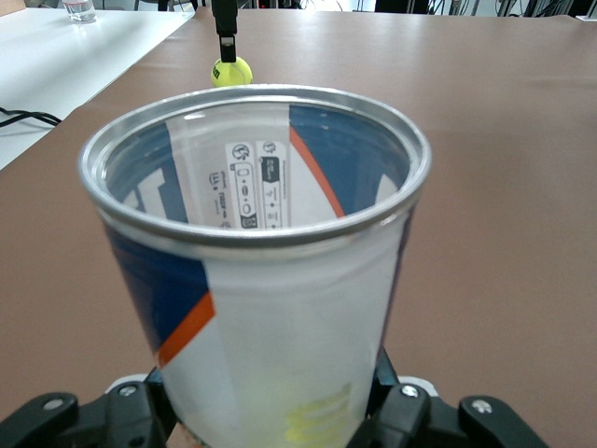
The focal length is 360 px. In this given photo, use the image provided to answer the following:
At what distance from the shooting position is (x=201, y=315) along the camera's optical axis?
0.084 meters

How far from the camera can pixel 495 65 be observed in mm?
752

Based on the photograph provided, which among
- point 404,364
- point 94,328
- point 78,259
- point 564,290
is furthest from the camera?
point 78,259

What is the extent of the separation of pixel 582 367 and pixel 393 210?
0.896ft

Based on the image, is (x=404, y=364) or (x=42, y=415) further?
(x=404, y=364)

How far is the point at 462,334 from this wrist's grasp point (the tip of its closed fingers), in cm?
17.8

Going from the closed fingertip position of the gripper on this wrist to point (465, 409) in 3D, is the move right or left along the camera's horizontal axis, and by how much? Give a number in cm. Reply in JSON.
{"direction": "right", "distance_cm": 5.8}

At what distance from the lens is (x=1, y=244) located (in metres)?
0.352

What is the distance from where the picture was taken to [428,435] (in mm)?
96

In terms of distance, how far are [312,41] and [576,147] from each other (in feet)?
2.057

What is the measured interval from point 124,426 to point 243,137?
3.86 inches

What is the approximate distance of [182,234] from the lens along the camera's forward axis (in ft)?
0.243

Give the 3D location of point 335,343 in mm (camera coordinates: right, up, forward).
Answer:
(9, -30, 94)

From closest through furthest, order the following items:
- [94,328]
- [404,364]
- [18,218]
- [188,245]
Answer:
[188,245]
[404,364]
[94,328]
[18,218]

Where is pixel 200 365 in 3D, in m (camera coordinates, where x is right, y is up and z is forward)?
(-0.026, -0.036, 0.094)

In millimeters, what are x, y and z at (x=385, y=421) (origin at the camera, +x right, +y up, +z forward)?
(22, -49, 92)

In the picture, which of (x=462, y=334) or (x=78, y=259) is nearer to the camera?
(x=462, y=334)

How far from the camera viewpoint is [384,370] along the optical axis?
0.420ft

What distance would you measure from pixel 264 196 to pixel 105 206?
75 millimetres

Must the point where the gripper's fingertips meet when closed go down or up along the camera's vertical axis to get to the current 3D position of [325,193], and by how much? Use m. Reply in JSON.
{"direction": "up", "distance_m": 0.076}

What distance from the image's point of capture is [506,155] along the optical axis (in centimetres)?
48.0

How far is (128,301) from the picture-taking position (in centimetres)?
30.1

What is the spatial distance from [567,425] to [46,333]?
374 mm

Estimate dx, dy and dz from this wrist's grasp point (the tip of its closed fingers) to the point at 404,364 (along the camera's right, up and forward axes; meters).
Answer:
(0.085, -0.036, 0.096)

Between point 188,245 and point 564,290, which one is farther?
point 564,290

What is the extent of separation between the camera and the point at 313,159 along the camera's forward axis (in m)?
0.139

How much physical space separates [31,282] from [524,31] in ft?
3.978
